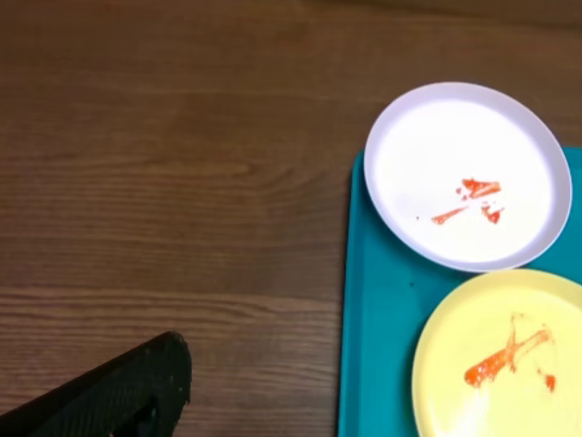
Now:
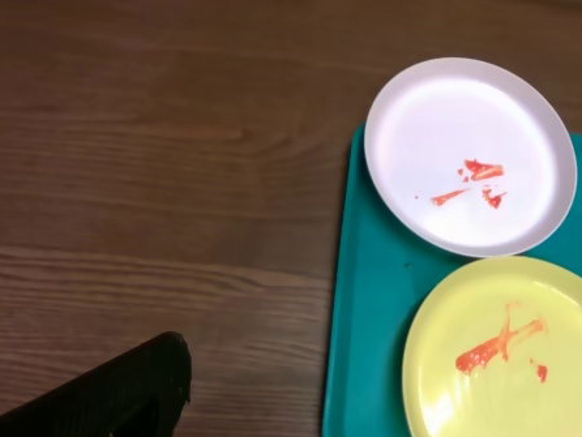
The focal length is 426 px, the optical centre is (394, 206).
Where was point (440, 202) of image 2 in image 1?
[441, 221]
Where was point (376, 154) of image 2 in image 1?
[375, 179]
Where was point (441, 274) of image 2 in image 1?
[445, 291]
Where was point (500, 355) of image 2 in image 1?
[508, 367]
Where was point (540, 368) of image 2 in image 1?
[548, 378]
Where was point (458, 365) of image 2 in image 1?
[467, 379]
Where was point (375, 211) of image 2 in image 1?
[378, 234]
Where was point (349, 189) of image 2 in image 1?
[352, 214]
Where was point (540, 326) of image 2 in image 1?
[546, 336]
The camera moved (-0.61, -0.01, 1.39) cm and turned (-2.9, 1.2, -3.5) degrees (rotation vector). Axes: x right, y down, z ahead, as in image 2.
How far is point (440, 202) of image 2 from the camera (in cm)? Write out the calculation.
Match in image 1: (441, 221)
Lens distortion: small
Corrected for the turn = (441, 221) rotated by (2.9, -1.2, 3.5) degrees = (432, 202)
Disparity in x = 432 − 440 = -8 px, too small to triangulate
Estimated depth ≈ 35.2 cm
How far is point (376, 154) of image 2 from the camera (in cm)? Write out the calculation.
Match in image 1: (375, 179)
Lens distortion: small
Corrected for the turn = (375, 179) rotated by (2.9, -1.2, 3.5) degrees = (368, 156)
Disparity in x = 368 − 376 = -8 px, too small to triangulate
Estimated depth ≈ 35.3 cm
